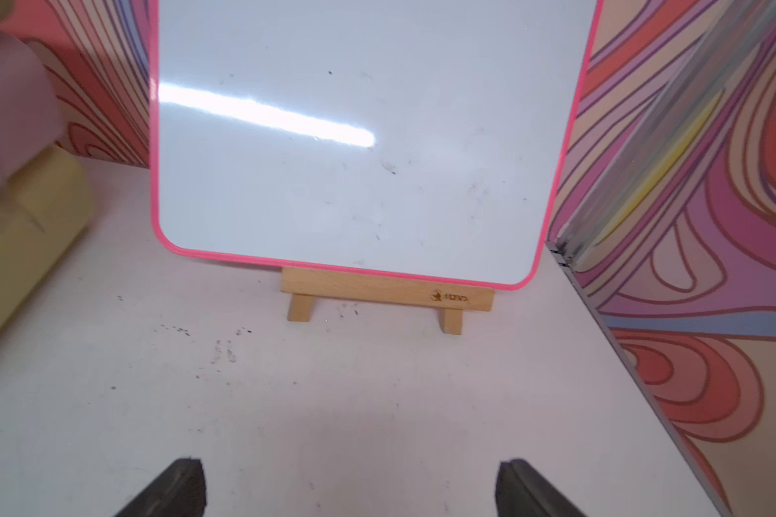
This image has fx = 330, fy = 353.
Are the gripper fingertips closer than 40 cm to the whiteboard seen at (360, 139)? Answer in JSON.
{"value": true}
